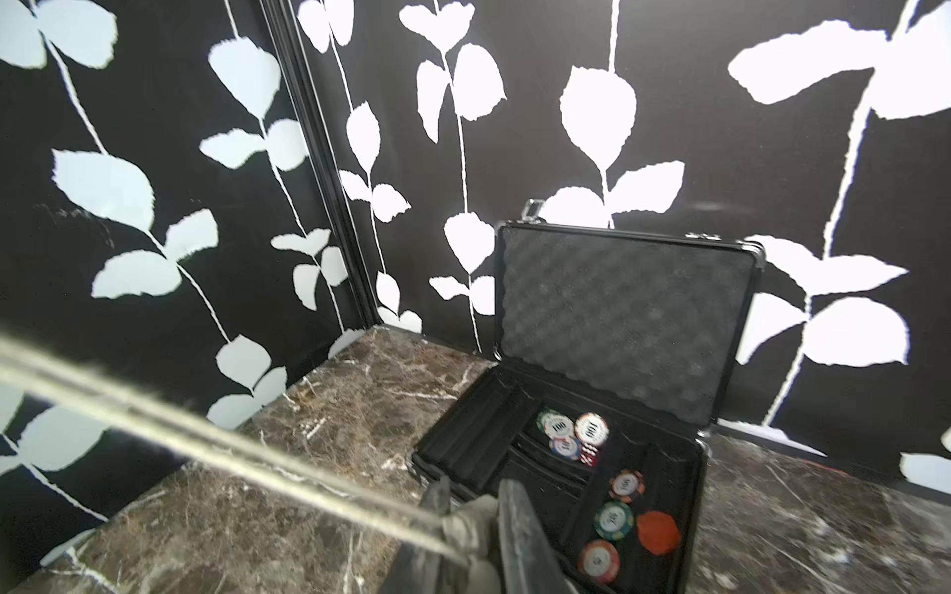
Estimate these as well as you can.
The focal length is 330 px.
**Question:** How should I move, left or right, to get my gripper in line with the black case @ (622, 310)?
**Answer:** right

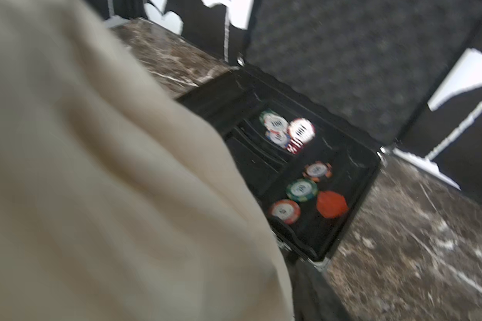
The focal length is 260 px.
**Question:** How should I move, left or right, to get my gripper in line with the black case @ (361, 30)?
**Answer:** right

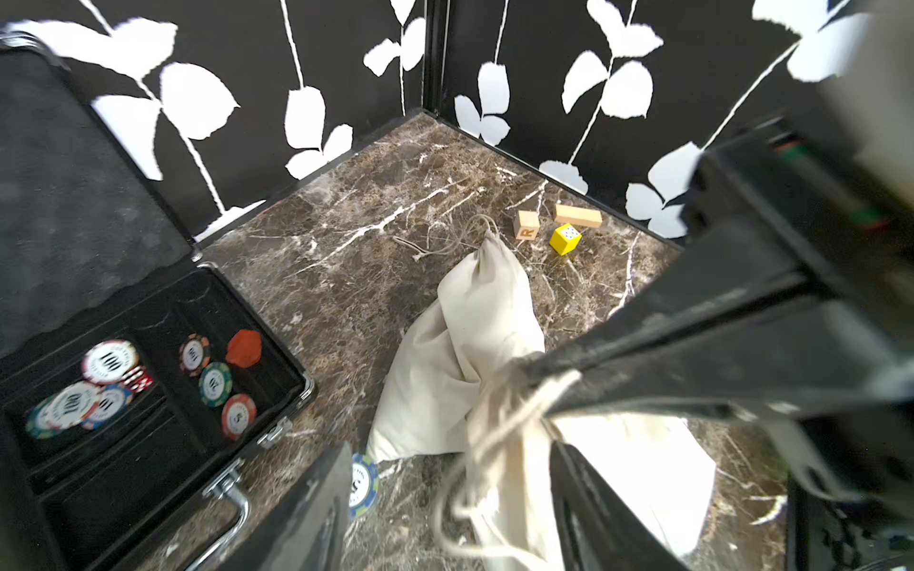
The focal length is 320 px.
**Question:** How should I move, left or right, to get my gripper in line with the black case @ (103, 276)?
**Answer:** left

